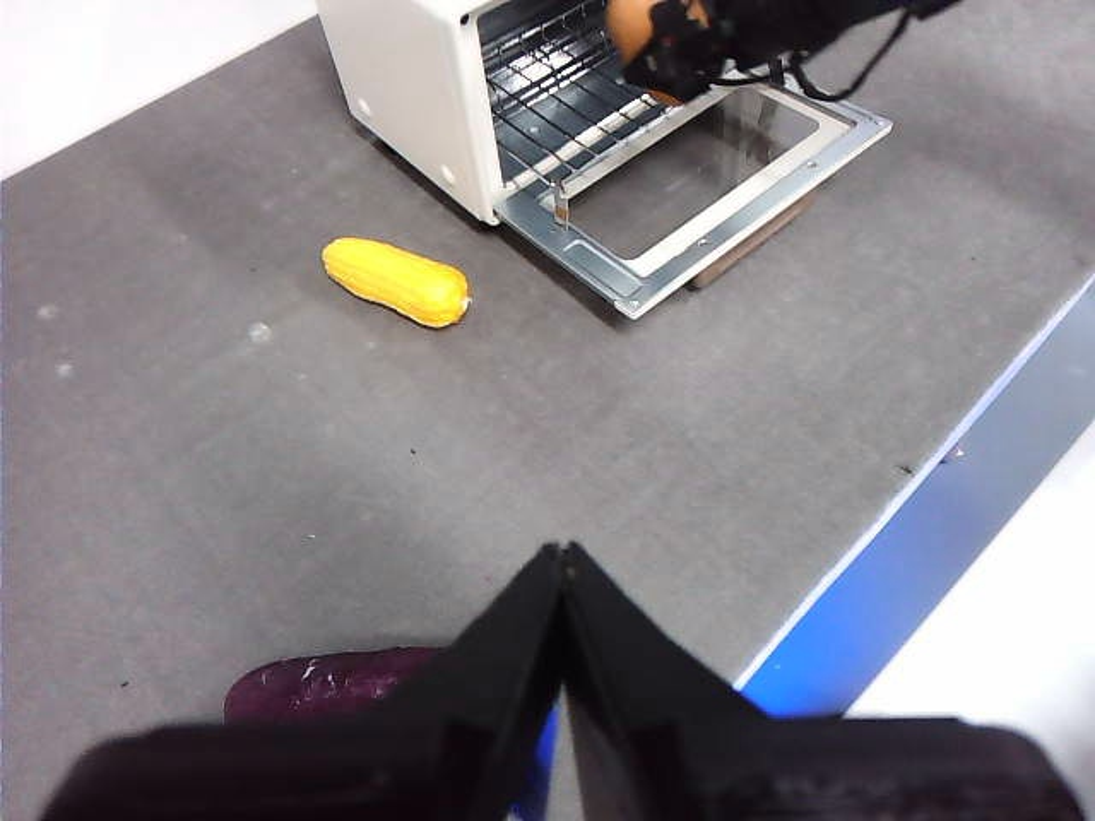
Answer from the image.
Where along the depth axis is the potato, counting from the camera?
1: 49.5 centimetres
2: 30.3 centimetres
1
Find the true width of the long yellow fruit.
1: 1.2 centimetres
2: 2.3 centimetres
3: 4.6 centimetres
3
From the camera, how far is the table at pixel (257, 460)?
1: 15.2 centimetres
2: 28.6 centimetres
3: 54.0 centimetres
3
